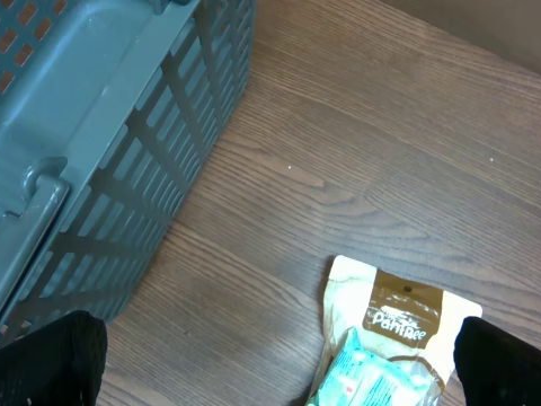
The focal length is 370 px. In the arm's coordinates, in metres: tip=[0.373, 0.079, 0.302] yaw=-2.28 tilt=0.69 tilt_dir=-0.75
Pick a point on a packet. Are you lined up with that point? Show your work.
Packet: at (393, 317)
Going straight down, the gripper lands at: (265, 300)
Offset right in the picture: about 0.123 m
Offset up in the picture: about -0.014 m
Picture right, in the arm's axes = (cos(yaw), sin(yaw)) = (cos(-2.28), sin(-2.28)) = (-0.651, -0.759)
Picture up, in the arm's axes = (-sin(yaw), cos(yaw)) = (0.759, -0.651)
Move = offset right * picture right + offset up * picture up = 0.123 * (-0.651, -0.759) + (-0.014) * (0.759, -0.651) = (-0.091, -0.084) m
Goal = tip + move = (0.373, 0.079) + (-0.091, -0.084) = (0.282, -0.005) m
Length of the move = sqrt((-0.091)^2 + (-0.084)^2) = 0.124 m
Lined up (within 0.02 m)? 0.124 >= 0.02, so no
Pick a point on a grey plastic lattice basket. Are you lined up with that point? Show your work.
Grey plastic lattice basket: at (78, 94)
Going straight down, the gripper lands at: (265, 300)
Offset right in the picture: about -0.219 m
Offset up in the picture: about 0.229 m
Picture right, in the arm's axes = (cos(yaw), sin(yaw)) = (cos(-2.28), sin(-2.28)) = (-0.651, -0.759)
Picture up, in the arm's axes = (-sin(yaw), cos(yaw)) = (0.759, -0.651)
Move = offset right * picture right + offset up * picture up = -0.219 * (-0.651, -0.759) + 0.229 * (0.759, -0.651) = (0.316, 0.017) m
Goal = tip + move = (0.373, 0.079) + (0.316, 0.017) = (0.689, 0.096) m
Length of the move = sqrt(0.316^2 + 0.017^2) = 0.316 m
Lined up (within 0.02 m)? 0.316 >= 0.02, so no
